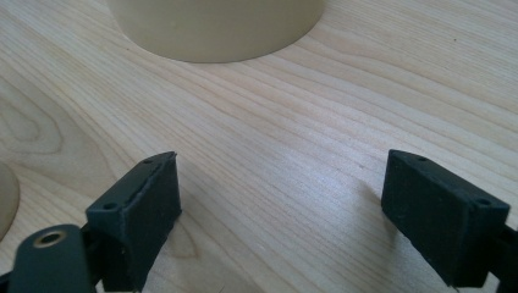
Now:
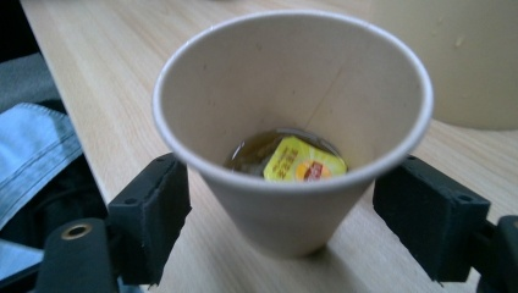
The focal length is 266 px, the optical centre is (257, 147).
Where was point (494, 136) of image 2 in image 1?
[236, 68]
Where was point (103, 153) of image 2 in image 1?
out of view
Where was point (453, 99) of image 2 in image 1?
[171, 31]
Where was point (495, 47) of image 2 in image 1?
out of view
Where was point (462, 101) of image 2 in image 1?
[180, 32]
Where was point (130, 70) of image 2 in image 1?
out of view
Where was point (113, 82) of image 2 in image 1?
out of view
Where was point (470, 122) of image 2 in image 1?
[208, 56]
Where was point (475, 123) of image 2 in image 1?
[213, 57]
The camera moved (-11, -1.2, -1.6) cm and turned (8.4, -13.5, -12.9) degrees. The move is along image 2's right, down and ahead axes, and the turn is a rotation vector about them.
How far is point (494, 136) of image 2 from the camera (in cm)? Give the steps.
Match in image 1: (236, 68)
Lens distortion: small
Without the rotation = (236, 68) rotated by (-8.4, 13.5, 12.9) degrees = (312, 112)
Parallax in x = 312 - 494 = -182 px
Pixels from centre = 312 - 257 = 55 px
Depth = (focal length * move right - pixels from centre * move ahead) / parallax = (266 * (-11) - 55 * (-1.6)) / (-182) = (-2926 - (-88)) / (-182) = -2838 / (-182) = 15.6 cm
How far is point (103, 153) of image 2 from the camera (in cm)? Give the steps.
Match in image 1: out of view, so can't triangulate
Estimated depth ≈ 16.6 cm
